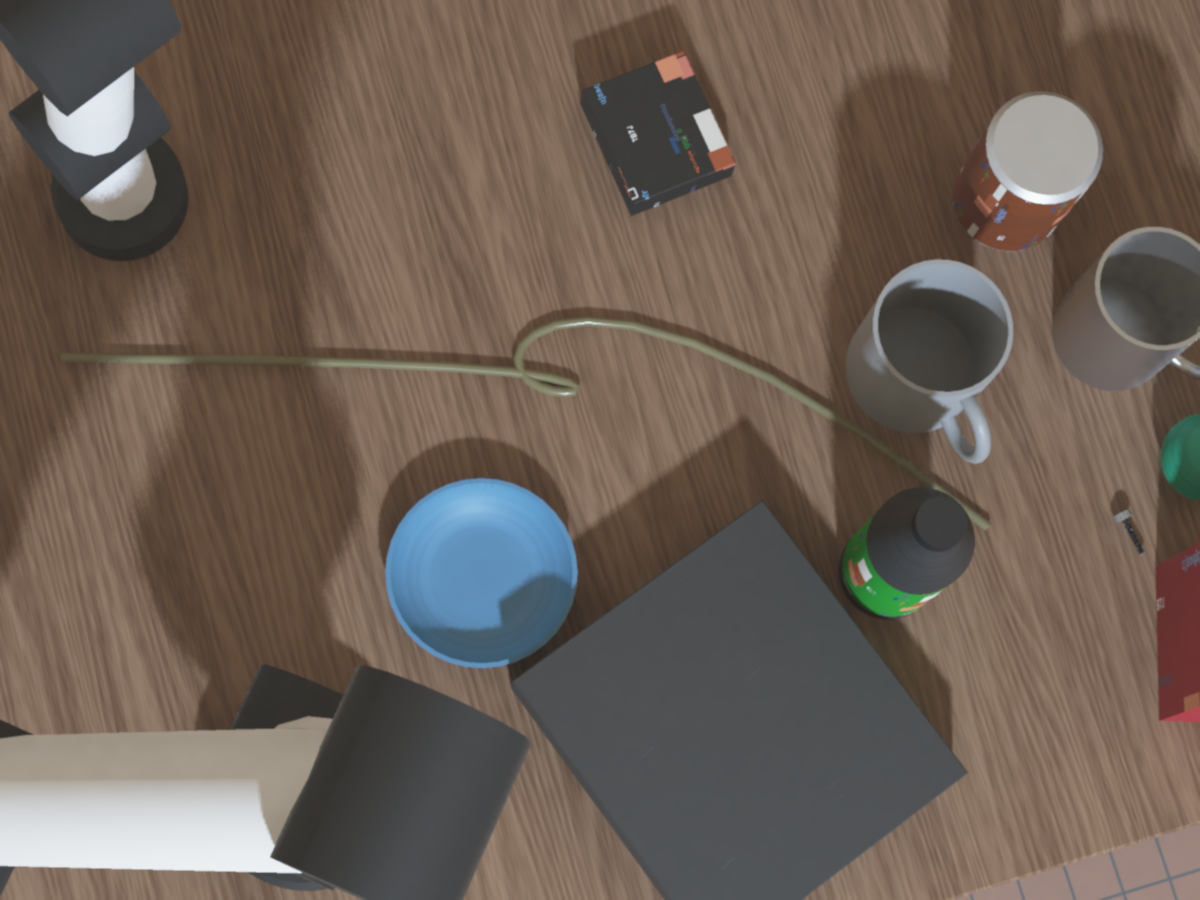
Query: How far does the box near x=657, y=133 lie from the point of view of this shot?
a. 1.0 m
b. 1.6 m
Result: b
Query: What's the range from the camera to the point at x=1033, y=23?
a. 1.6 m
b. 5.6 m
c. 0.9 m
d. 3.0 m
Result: a
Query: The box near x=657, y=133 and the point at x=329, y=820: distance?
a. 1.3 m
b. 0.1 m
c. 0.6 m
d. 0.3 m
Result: c
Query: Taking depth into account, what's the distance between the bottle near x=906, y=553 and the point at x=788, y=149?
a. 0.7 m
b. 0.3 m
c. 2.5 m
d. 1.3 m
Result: b
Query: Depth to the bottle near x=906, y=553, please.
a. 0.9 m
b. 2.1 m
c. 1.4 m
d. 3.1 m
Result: c
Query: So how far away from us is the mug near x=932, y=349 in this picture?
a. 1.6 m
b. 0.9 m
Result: a
